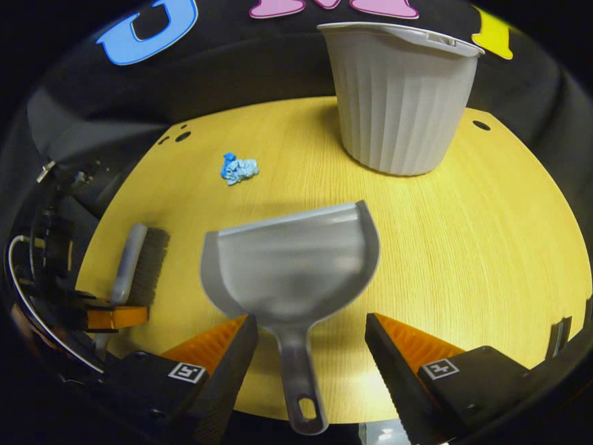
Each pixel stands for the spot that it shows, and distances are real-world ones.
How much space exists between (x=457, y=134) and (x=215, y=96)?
2.071 ft

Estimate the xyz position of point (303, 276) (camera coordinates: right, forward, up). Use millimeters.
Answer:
(8, 225, -66)

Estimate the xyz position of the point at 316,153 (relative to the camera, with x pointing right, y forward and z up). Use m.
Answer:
(0.032, 0.348, 0.133)

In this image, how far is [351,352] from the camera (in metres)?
0.17

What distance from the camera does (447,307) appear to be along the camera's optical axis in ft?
0.55

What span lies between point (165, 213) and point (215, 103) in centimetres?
42.7

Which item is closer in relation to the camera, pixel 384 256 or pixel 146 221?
pixel 384 256

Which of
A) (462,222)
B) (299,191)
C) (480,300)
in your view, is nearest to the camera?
(480,300)

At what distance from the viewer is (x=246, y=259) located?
0.25m

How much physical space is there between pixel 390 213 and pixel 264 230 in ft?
0.53

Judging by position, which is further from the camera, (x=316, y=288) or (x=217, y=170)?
(x=217, y=170)

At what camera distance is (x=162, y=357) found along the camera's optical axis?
0.227 ft

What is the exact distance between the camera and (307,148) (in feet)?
1.19

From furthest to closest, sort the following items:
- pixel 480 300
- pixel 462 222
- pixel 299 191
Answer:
pixel 299 191 > pixel 462 222 > pixel 480 300

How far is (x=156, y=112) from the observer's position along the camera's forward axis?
1.685 feet

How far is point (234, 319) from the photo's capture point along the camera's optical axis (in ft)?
0.45

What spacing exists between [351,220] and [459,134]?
0.35m

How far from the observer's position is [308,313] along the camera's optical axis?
0.652 ft

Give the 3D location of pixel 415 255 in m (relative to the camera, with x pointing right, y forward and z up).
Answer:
(0.133, 0.212, -0.042)

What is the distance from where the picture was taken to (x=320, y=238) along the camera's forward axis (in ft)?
0.81

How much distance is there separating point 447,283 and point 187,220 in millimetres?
375

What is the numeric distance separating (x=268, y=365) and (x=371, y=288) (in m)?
0.14

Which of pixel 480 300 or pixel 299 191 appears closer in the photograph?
pixel 480 300
